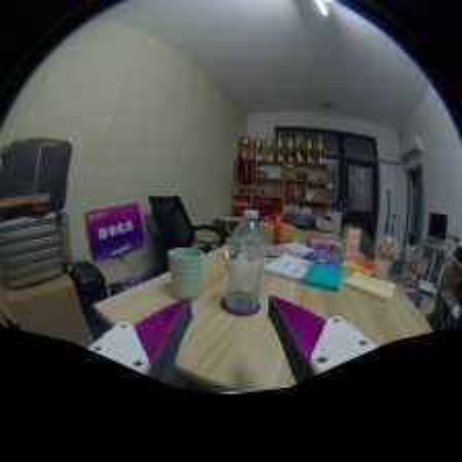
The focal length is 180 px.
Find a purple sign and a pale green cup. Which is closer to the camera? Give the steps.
Purple sign: at (110, 229), depth ≈ 133.0 cm
Pale green cup: at (184, 262), depth ≈ 37.9 cm
Compare the depths: 37.9 < 133.0
Closer to the camera: pale green cup
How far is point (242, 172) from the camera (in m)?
3.481
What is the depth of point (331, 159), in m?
3.022
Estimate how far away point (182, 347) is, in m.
0.244
